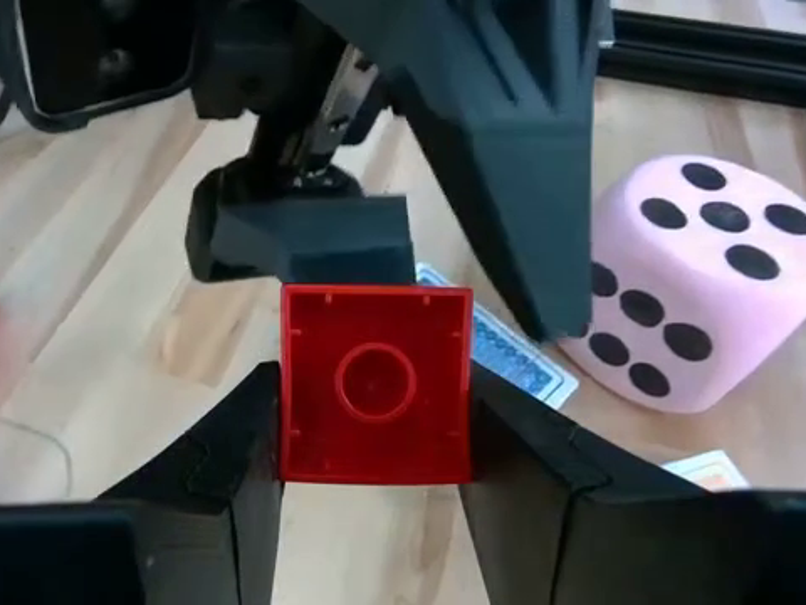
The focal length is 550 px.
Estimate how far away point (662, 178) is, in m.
0.215
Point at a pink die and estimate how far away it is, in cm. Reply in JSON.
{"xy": [719, 254], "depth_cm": 19.2}
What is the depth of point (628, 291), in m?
0.207
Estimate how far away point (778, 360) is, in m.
0.256
